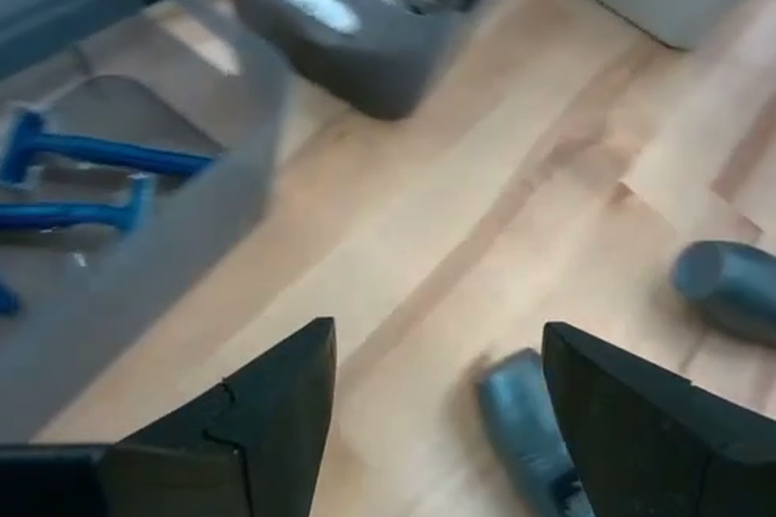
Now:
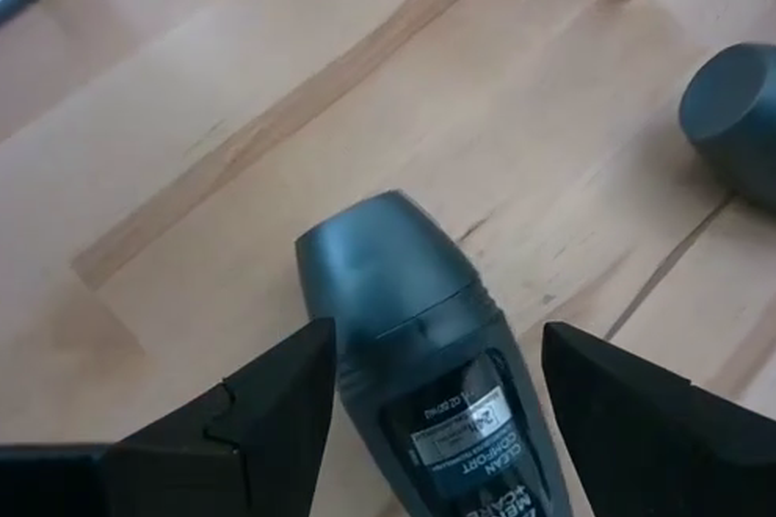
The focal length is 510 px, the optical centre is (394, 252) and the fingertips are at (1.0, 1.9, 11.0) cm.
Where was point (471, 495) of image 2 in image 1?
out of view
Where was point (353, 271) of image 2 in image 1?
[516, 408]
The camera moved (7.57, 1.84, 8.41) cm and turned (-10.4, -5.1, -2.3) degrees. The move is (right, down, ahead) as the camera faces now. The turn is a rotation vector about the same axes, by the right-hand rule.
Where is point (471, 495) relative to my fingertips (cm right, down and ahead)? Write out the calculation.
In image 1: out of view, so can't triangulate
Estimated depth ≈ 11.4 cm
Right of the camera = (x - centre x) · depth / focal length = (471 - 394) · 11.4 / 510 = 1.7 cm
Down from the camera = (y - centre y) · depth / focal length = (495 - 252) · 11.4 / 510 = 5.4 cm
From the fingertips = (right, down, depth) - fingertips = (1.7, 5.4, 11.4) - (1.0, 1.9, 11.0) = (0.7, 3.5, 0.4) cm
Would closing now pinch that exact spot? no
